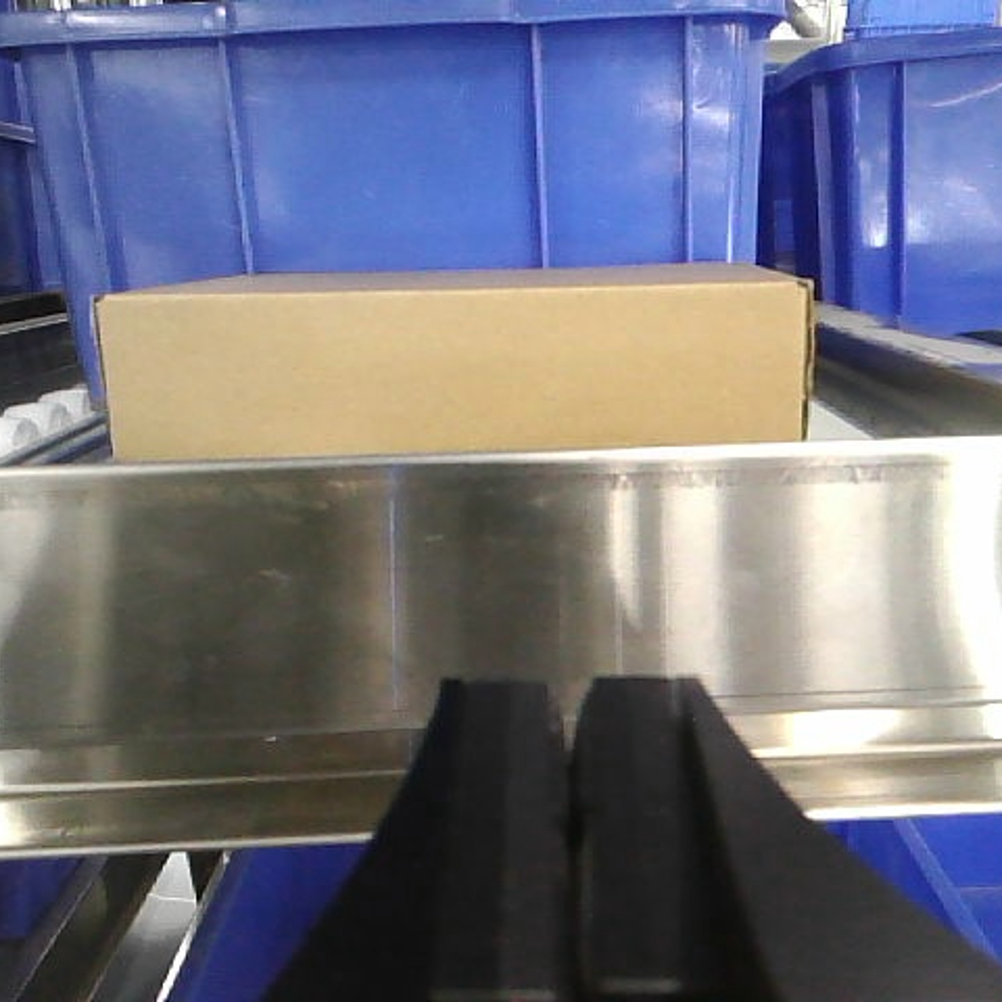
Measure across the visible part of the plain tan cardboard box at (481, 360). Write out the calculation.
True size ~ 23.0 cm
Endpoints: (102, 372), (812, 350)
Size in the image = sqrt((812 - 102)**2 + (372 - 350)**2) = 710 px
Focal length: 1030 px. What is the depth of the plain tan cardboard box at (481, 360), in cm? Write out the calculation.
Depth = focal length * true size / size in the image = 1030 * 23.0 / 710 = 33.4 cm
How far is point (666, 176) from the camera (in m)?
0.471
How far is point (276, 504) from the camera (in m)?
0.241
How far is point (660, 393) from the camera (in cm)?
33.4
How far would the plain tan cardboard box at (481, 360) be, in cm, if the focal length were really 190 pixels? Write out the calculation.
Depth = focal length * true size / size in the image = 190 * 23.0 / 710 = 6.2 cm
